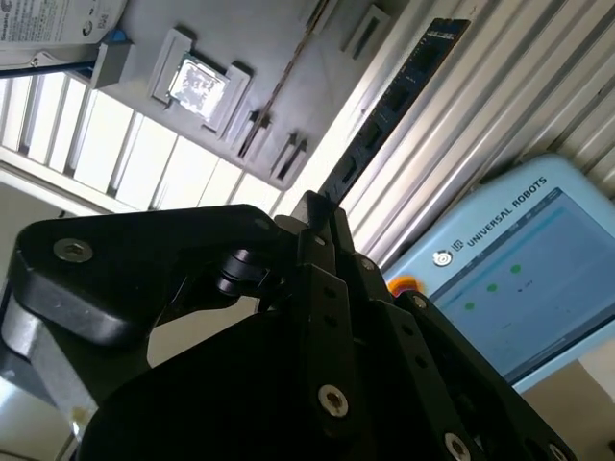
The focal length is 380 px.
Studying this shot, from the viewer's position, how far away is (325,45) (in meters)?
0.281

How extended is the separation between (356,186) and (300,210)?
20.2cm

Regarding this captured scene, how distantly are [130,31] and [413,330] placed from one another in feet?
0.976

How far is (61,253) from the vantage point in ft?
0.230

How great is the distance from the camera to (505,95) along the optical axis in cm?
30.2

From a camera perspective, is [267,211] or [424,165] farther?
[267,211]

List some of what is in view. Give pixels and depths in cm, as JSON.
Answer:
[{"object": "ram", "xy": [395, 101], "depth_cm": 14.1}]

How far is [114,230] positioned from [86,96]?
28.8 cm

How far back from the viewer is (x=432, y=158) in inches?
12.94

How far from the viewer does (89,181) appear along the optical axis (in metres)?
0.344

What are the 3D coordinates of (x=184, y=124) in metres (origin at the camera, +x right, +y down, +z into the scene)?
(-0.100, -0.086, 0.309)

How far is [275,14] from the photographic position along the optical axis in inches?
10.71

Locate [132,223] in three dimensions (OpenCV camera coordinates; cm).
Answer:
(-4.0, -0.2, 8.6)

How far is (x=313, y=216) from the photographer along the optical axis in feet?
0.447

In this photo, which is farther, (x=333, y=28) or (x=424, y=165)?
(x=424, y=165)

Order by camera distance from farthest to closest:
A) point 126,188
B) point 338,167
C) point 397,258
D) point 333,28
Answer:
point 397,258
point 126,188
point 333,28
point 338,167

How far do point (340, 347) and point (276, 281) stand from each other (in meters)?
0.041

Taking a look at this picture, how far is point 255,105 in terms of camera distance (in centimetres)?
30.2
